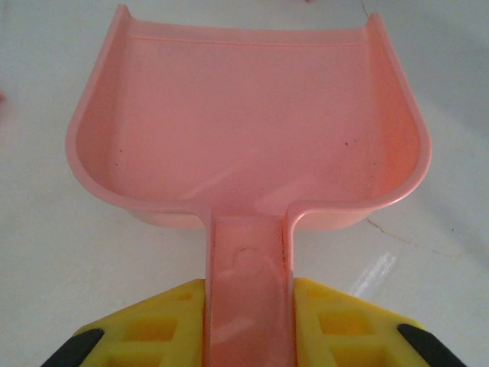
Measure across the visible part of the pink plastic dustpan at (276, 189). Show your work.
Real size ≈ 10.8 cm
Opposite edges: (80, 182), (407, 195)
Apparent size = √((407 - 80)² + (195 - 182)²) = 327 px
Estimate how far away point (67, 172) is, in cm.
18.4
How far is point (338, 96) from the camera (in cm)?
15.1
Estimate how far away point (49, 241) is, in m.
0.174
